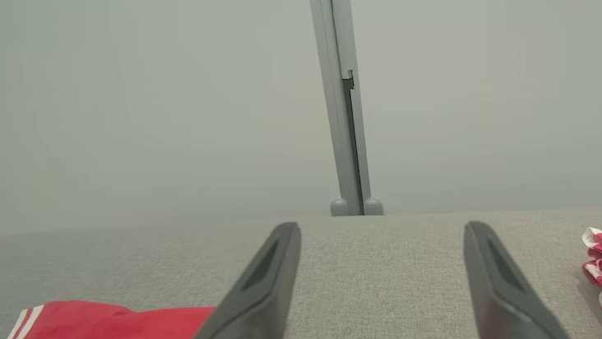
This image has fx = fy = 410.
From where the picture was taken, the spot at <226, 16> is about 79.5 centimeters away.
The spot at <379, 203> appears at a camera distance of 84.6 centimeters.
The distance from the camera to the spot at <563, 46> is 63.5 centimeters.
